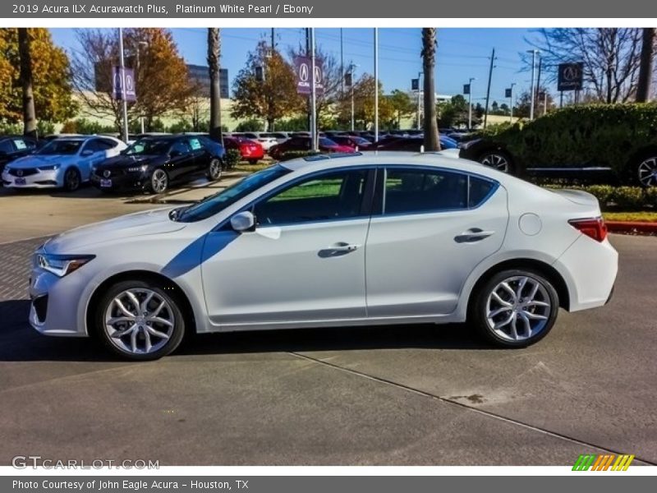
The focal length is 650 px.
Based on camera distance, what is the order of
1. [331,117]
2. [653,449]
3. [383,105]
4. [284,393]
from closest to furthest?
1. [653,449]
2. [284,393]
3. [331,117]
4. [383,105]

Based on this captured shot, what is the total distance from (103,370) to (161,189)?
12840 mm

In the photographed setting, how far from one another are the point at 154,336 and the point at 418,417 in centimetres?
216

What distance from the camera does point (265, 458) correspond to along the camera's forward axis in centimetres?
357

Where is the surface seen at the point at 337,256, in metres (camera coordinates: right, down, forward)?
(0.07, 0.08, 4.88)

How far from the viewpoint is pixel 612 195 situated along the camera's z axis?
11.5 m

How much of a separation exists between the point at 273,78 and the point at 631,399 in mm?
46391

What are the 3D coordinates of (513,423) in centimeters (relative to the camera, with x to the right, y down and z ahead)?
(112, 107, 393)

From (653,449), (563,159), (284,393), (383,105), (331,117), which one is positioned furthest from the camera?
(383,105)

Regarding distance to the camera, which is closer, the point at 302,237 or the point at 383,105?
the point at 302,237

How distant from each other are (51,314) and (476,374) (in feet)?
10.5

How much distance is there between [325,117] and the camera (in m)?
55.9

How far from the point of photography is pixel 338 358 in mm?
5051

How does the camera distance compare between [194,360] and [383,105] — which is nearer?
[194,360]

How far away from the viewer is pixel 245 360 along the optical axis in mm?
5051

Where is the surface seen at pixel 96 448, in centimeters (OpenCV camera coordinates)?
(-133, 116, 371)

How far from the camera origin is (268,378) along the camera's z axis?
4676 mm

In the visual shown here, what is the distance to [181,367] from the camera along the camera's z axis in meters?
4.90

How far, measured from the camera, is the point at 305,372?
188 inches

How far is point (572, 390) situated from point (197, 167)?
15561 millimetres

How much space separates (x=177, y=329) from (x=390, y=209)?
1.88 meters

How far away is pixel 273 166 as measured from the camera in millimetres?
5664

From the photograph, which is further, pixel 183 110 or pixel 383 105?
pixel 383 105
